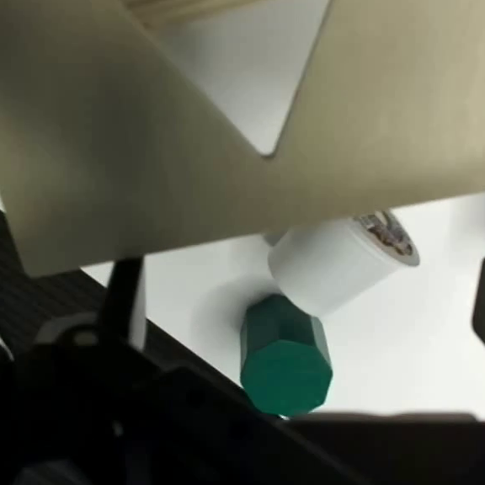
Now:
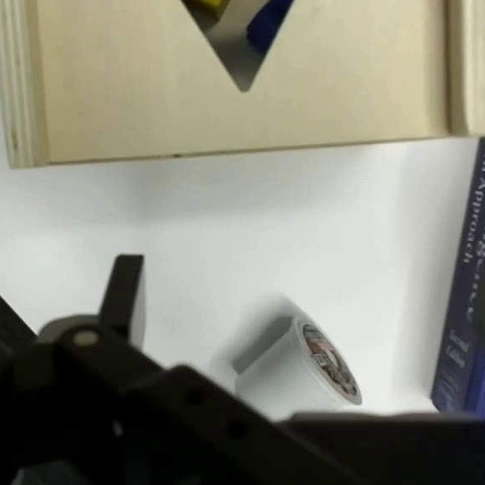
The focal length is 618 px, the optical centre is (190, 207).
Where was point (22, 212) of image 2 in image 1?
out of view
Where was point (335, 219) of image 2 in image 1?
hidden
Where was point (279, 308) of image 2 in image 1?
hidden
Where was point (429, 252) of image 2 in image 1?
out of view
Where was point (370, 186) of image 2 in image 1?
out of view
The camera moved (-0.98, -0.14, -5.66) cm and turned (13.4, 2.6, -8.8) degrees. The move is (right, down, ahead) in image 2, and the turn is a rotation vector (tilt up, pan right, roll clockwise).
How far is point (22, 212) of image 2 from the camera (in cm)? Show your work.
Match in image 1: out of view, so can't triangulate
Depth by eye ≈ 33.1 cm
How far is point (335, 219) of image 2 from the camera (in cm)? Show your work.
Match in image 1: hidden, so can't triangulate
Depth by eye ≈ 31.9 cm
